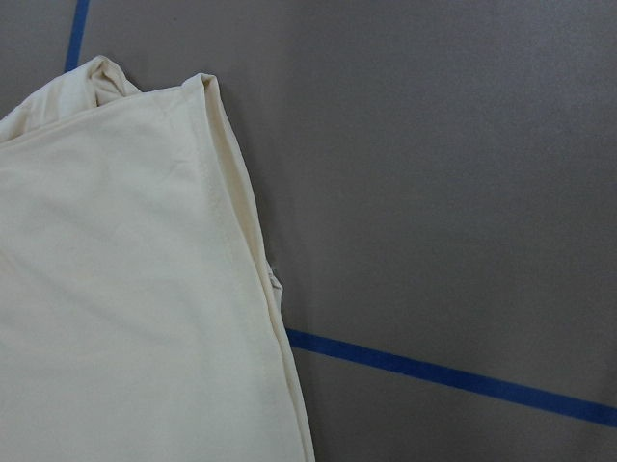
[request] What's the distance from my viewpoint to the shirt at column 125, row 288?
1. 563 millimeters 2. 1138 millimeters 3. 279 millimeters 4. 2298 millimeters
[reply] 3
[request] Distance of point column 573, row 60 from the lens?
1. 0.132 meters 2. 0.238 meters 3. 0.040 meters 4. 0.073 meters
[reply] 2
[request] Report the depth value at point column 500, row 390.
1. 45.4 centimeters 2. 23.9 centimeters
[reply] 2
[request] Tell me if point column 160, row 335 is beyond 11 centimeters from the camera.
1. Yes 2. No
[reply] 1
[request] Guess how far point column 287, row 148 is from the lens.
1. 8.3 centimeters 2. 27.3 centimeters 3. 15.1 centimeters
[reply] 2
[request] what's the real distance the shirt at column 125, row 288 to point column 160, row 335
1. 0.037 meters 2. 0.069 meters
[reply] 1
